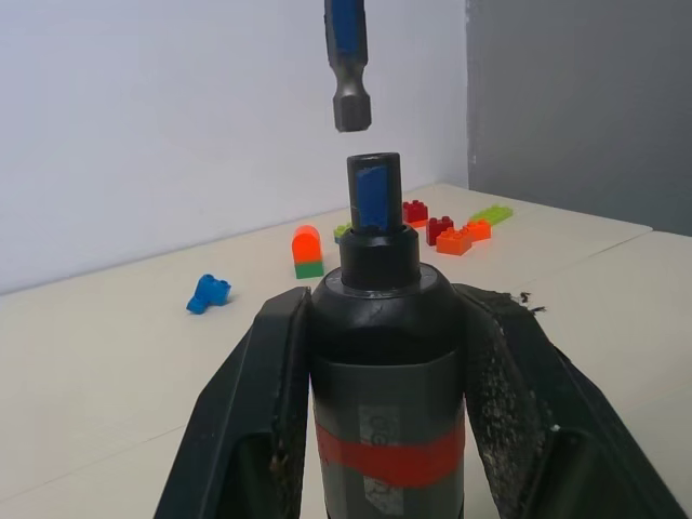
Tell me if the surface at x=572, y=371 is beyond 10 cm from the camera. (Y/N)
N
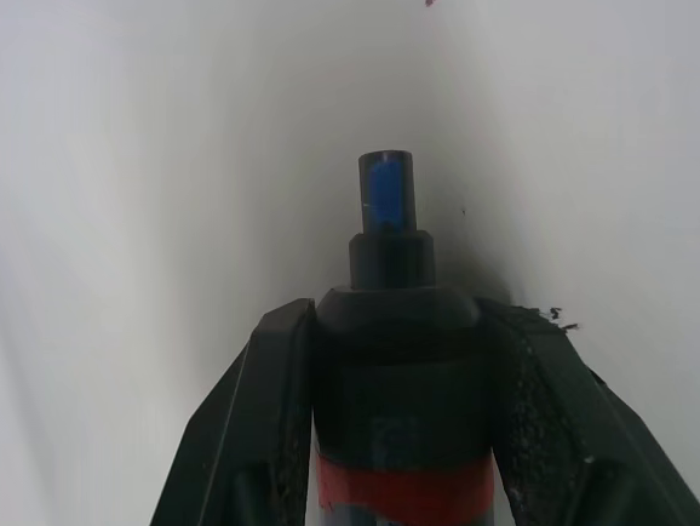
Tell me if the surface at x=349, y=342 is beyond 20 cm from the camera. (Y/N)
N
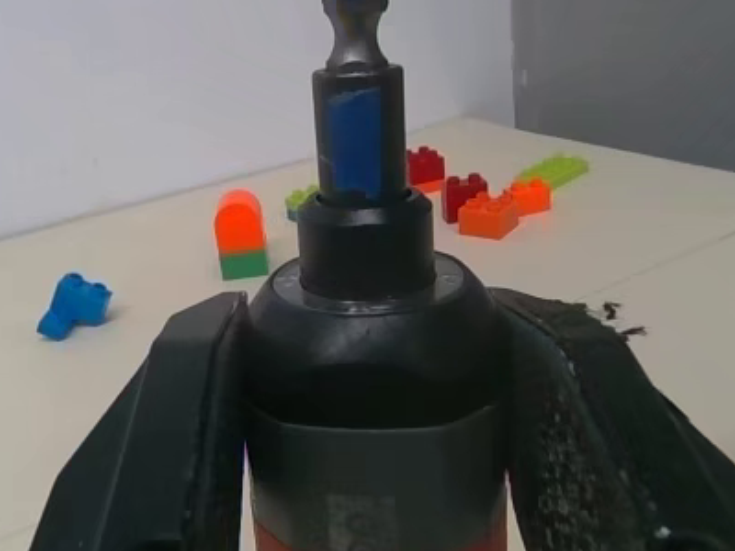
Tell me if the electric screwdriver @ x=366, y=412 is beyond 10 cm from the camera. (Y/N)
N
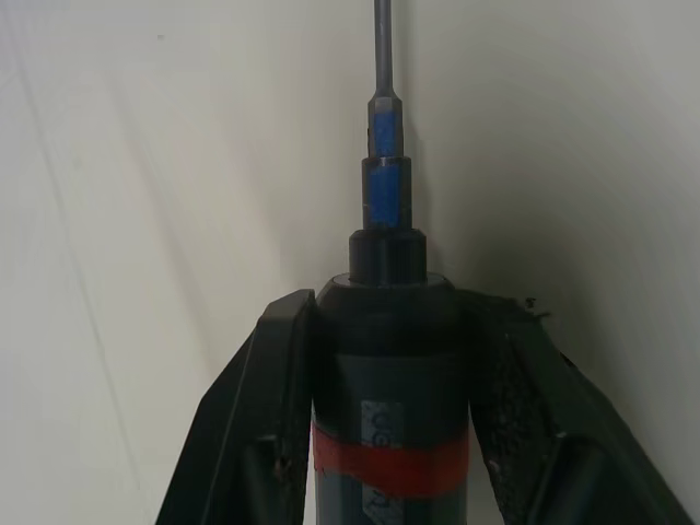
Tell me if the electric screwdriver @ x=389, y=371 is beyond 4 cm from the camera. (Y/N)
Y
